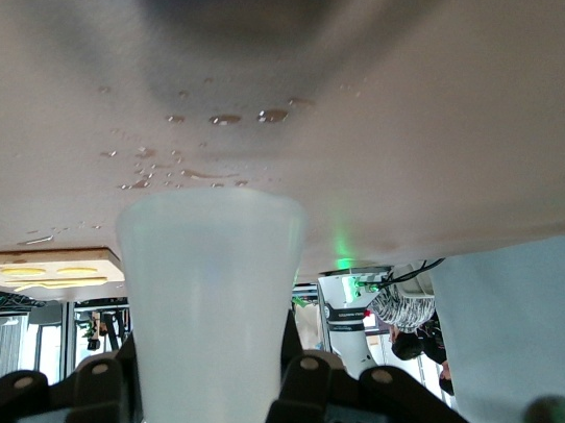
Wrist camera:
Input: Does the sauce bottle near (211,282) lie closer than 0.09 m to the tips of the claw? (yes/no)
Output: Yes.
